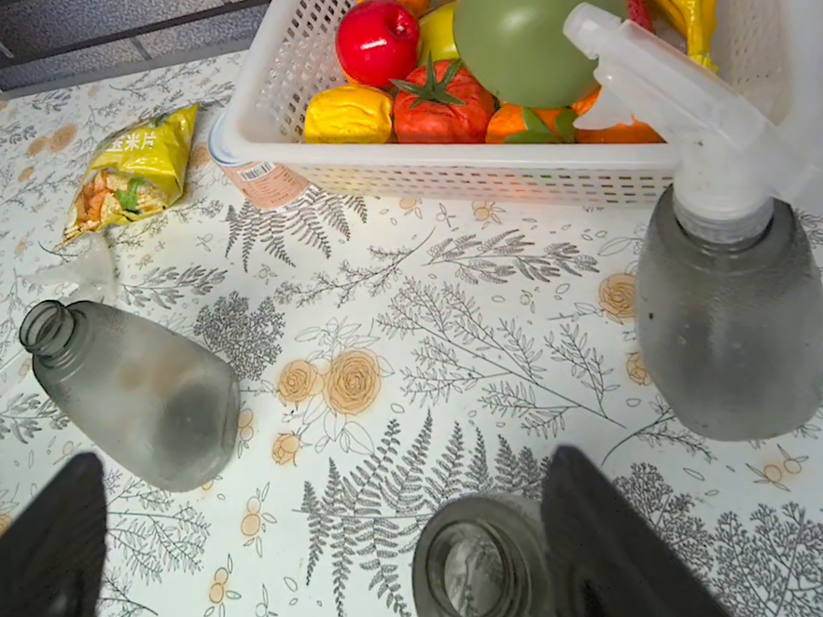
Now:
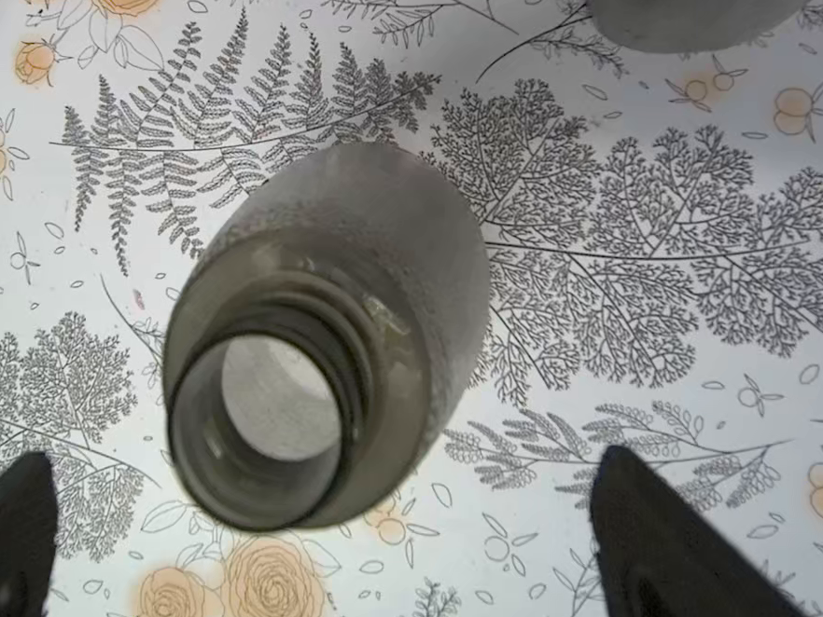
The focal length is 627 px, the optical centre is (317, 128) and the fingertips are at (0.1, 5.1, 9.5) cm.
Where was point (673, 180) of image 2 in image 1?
[774, 550]
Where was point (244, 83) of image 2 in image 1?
[431, 464]
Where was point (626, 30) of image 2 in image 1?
[697, 422]
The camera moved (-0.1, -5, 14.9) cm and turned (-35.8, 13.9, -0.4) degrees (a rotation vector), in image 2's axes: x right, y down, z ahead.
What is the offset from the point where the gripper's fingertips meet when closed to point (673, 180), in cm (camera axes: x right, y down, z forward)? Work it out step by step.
Match in image 1: (774, 550)
Lens distortion: small, but non-square pixels can throw off triangulation
Depth by eye ≈ 21.8 cm
Right of the camera = (x - centre x) · depth / focal length = (673 - 317) · 21.8 / 627 = 12.4 cm
Down from the camera = (y - centre y) · depth / focal length = (180 - 128) · 21.8 / 627 = 1.8 cm
Offset = (right, down, depth) - fingertips = (12.4, 1.8, 21.8) - (0.1, 5.1, 9.5) = (12.3, -3.3, 12.3) cm
Would the fingertips close on that exact spot? no
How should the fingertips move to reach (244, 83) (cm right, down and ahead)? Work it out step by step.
Match in image 1: (431, 464)
Lens distortion: small, but non-square pixels can throw off triangulation
Depth by eye ≈ 25.2 cm
Right of the camera = (x - centre x) · depth / focal length = (244 - 317) · 25.2 / 627 = -2.9 cm
Down from the camera = (y - centre y) · depth / focal length = (83 - 128) · 25.2 / 627 = -1.8 cm
Offset = (right, down, depth) - fingertips = (-2.9, -1.8, 25.2) - (0.1, 5.1, 9.5) = (-3.0, -6.9, 15.7) cm
Would the fingertips close on that exact spot? no
